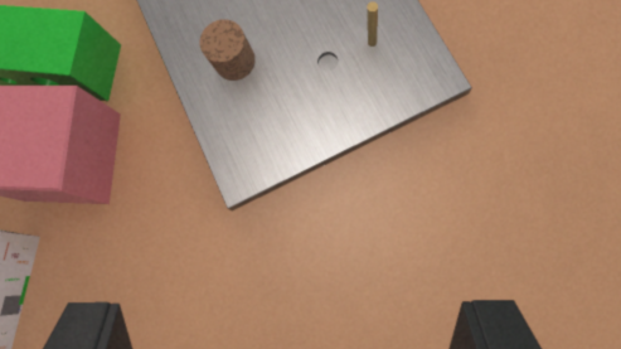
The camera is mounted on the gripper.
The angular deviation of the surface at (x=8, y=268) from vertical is 0°.
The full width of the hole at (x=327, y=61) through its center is 0.013 m.
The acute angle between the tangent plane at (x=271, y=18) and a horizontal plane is 0°.
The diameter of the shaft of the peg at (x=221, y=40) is 0.027 m.
